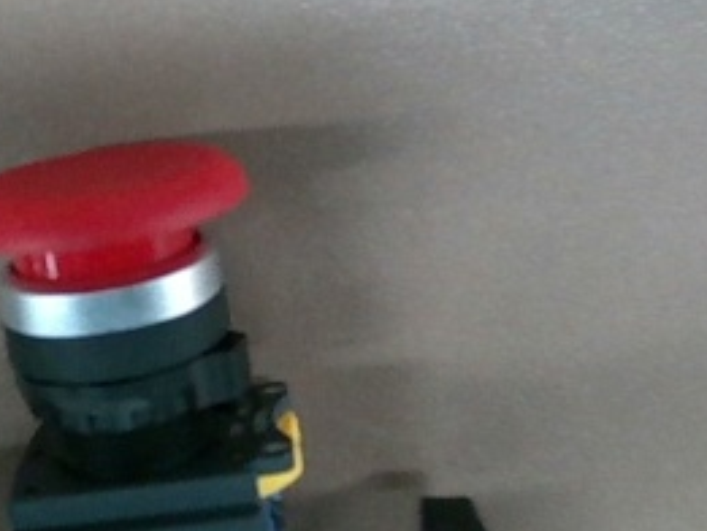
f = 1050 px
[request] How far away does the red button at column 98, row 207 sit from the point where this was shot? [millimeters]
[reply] about 128 millimeters
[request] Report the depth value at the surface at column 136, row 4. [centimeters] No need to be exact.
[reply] about 15 centimeters
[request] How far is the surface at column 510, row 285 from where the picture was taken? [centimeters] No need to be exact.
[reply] about 16 centimeters
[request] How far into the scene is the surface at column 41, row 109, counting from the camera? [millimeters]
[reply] about 149 millimeters
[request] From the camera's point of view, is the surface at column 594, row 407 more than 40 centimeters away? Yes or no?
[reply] no
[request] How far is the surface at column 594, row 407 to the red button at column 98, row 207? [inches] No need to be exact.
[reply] about 3 inches
